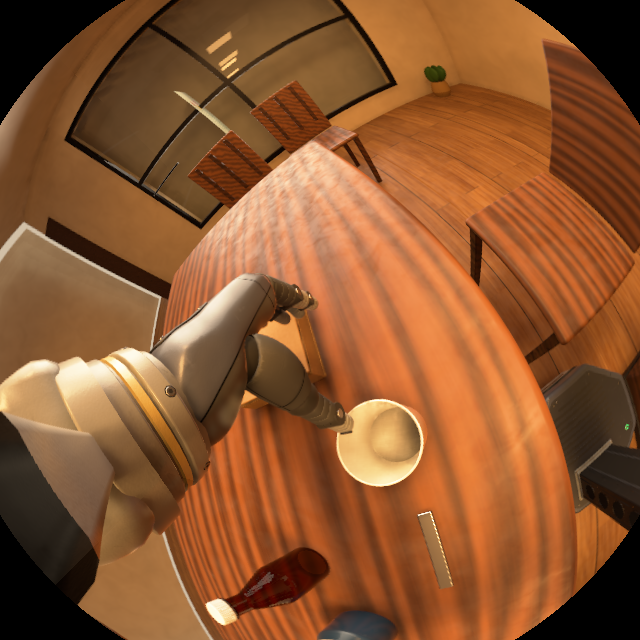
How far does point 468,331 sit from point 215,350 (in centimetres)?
24.6

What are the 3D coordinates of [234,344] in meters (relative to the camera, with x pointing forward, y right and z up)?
(0.085, -0.034, -0.010)

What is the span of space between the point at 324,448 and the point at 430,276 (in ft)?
0.85

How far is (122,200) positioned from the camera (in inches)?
71.54

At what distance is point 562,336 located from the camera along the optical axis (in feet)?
1.03

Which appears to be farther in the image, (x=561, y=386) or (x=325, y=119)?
(x=325, y=119)

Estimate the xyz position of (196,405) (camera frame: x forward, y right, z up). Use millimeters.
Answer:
(63, -40, -28)

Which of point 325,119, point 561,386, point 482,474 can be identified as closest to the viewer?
point 482,474

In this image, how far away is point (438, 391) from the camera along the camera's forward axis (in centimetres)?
21.2

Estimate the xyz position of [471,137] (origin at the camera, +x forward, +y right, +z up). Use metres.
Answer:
(1.127, 1.255, 1.512)

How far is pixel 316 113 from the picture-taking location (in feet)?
4.14

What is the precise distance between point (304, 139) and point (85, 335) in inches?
158.70

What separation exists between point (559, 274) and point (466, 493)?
603 mm

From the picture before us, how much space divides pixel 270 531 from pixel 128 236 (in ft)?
11.97

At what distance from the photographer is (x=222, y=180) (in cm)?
126.4

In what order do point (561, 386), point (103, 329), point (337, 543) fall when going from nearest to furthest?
point (337, 543) → point (561, 386) → point (103, 329)

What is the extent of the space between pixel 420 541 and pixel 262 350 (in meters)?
0.28

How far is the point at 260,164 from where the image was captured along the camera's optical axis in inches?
49.57

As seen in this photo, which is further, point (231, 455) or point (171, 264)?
point (171, 264)

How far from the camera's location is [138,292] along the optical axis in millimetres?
3486

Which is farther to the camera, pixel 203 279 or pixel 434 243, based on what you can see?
pixel 203 279

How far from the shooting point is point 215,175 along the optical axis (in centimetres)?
121.5

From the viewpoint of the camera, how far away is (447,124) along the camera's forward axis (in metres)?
1.31
